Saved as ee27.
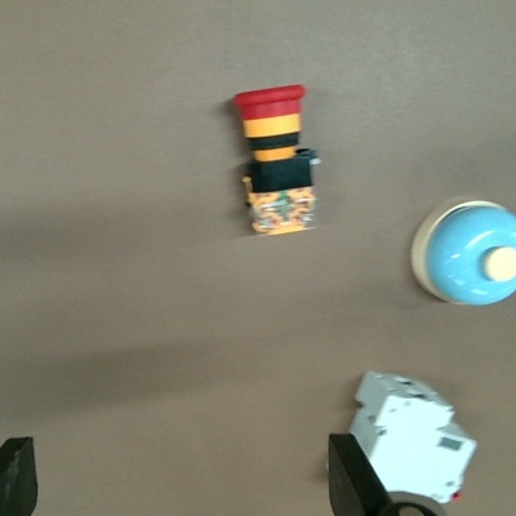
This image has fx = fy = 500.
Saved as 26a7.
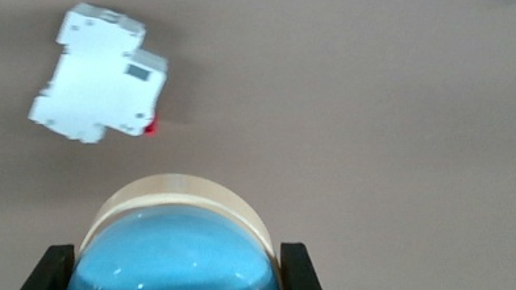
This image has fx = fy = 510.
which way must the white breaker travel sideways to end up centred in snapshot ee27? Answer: left
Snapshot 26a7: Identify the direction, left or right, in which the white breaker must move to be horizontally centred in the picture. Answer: right
